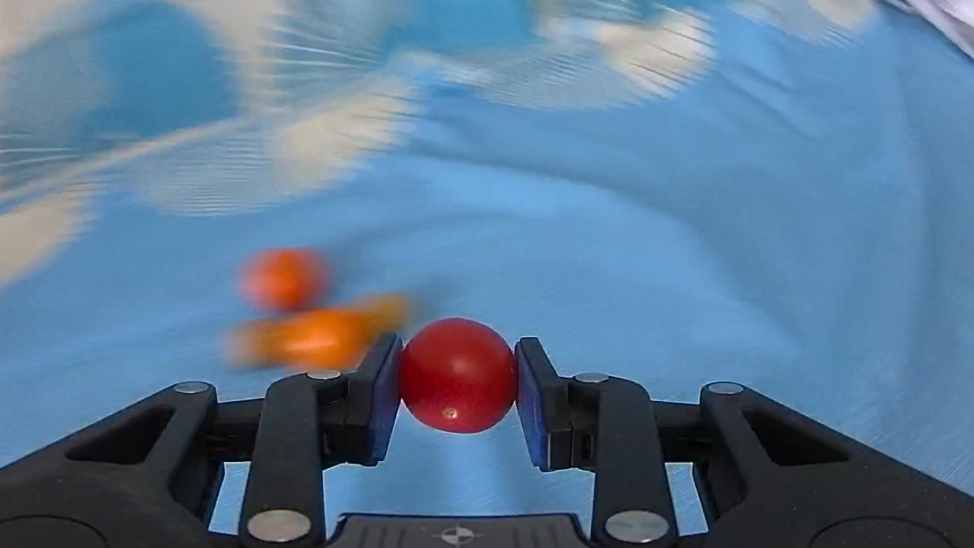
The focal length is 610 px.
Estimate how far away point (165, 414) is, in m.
0.08
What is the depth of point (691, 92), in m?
0.46
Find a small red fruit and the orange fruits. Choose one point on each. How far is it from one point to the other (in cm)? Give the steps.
Small red fruit: at (458, 376), depth ≈ 12.0 cm
Orange fruits: at (304, 321), depth ≈ 28.5 cm
Gap in the image plane ≈ 7.8 cm
Depth gap = 28.5 - 12.0 = 16.5 cm
Distance = √(gap in the image plane² + depth gap²) = √(7.8² + 16.5²) = 18.3 cm
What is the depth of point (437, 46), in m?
0.55
